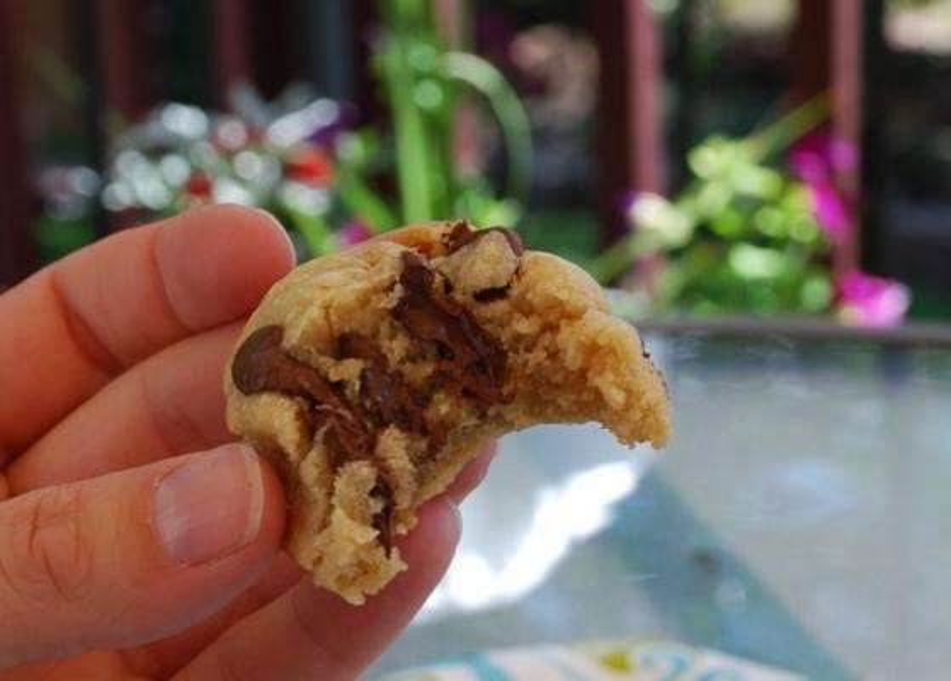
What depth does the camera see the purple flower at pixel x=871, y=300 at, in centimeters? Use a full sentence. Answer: The purple flower at pixel x=871, y=300 sits 117.3 centimeters from the camera.
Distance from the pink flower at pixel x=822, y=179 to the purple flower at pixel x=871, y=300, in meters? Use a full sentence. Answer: The straight-line distance between the purple flower at pixel x=871, y=300 and the pink flower at pixel x=822, y=179 is 0.086 meters.
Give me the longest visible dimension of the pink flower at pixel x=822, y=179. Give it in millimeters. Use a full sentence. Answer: The span of the pink flower at pixel x=822, y=179 along its longest direction is 68 millimeters.
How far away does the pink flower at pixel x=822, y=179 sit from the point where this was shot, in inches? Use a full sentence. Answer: The camera is separated from the pink flower at pixel x=822, y=179 by 48.0 inches.
